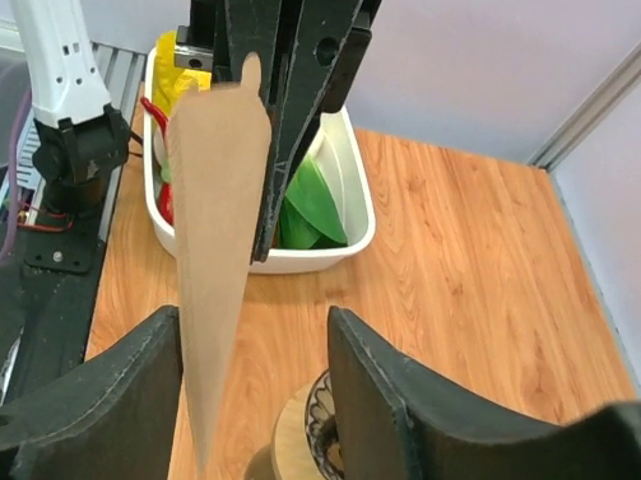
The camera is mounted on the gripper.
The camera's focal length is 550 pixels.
> Is the camera closer to point <444, 348> than to point <633, 9>? Reply YES or NO.
YES
> distance camera point <631, 49>
(Unit: cm) Tell me briefly.
Approximately 88.4 centimetres.
> Find the distance between point <604, 270> and the camera. (Unit: cm) Tell me briefly.
The depth is 88.5 centimetres.
> how far is point <161, 65> from point <633, 9> in real life
(Unit: cm) Tell me briefly.
67.0 centimetres or so.
> Point <161, 65> — depth (cm)? Tell me briefly.
The depth is 68.7 centimetres.
> Straight-line distance, point <414, 64> to point <444, 348> (cm)? Tell me briefly.
Somewhere around 44.2 centimetres.
